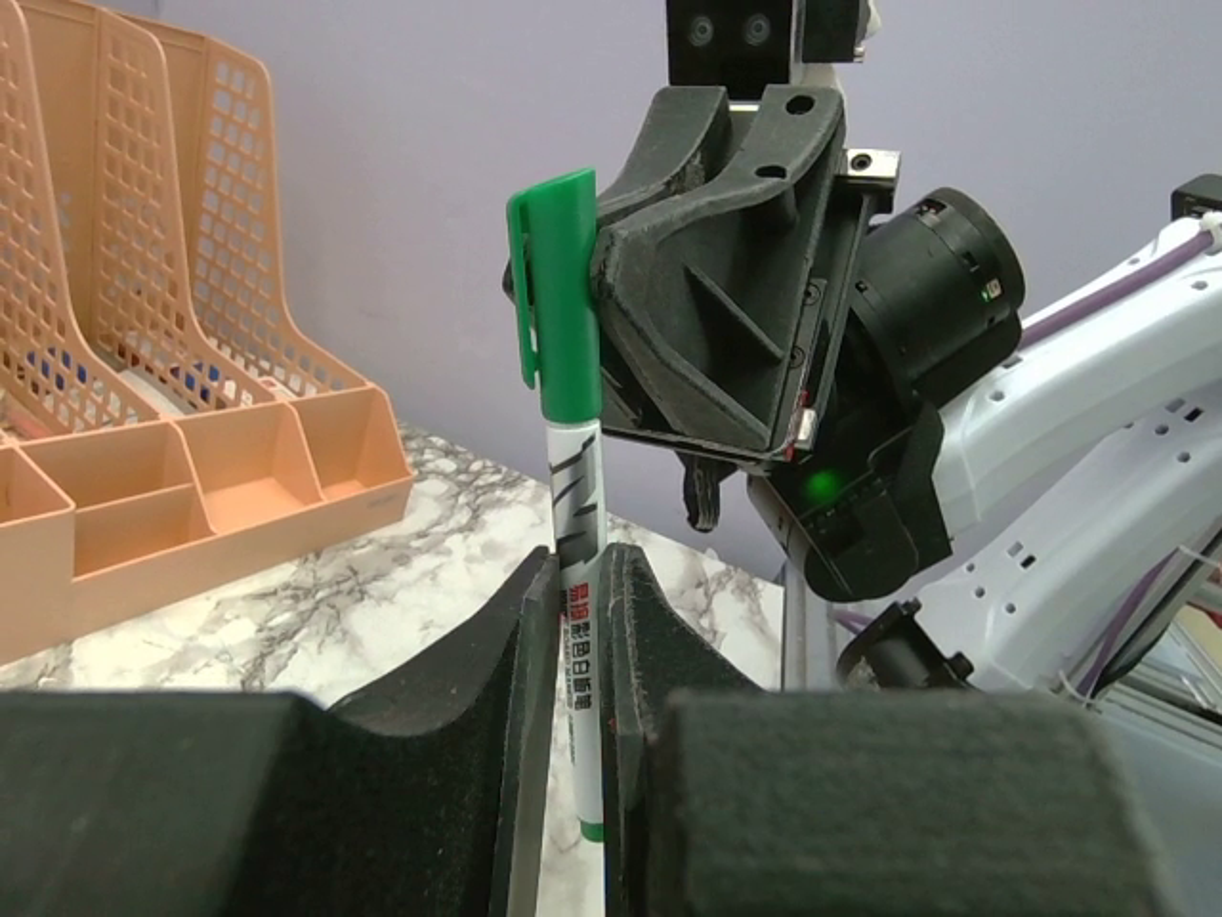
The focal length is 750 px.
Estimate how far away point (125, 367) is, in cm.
60.8
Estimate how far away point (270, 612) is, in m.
0.47
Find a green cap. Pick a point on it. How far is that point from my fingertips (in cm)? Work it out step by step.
Where the fingertips would meet: pixel (581, 561), depth: about 14.9 cm
Green cap: pixel (554, 214), depth: about 12.1 cm
Forward = object depth - fingertip depth = 12.1 - 14.9 = -2.8 cm
Right of the fingertips: about -0.3 cm
Down from the fingertips: about -6.0 cm
Straight-line distance = sqrt(forward^2 + right^2 + down^2) = sqrt((-2.8)^2 + (-0.3)^2 + (-6.0)^2) = 6.6 cm
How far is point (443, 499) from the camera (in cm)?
64.6
